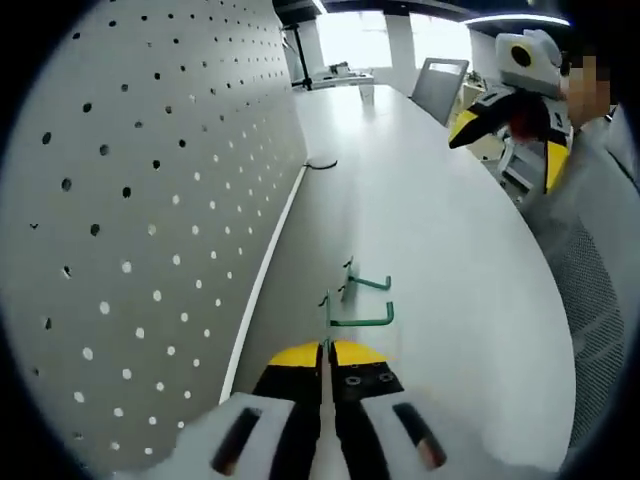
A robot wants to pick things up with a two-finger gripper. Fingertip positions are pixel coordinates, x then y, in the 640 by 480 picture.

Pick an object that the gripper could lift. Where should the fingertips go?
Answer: [[358, 310], [375, 343]]

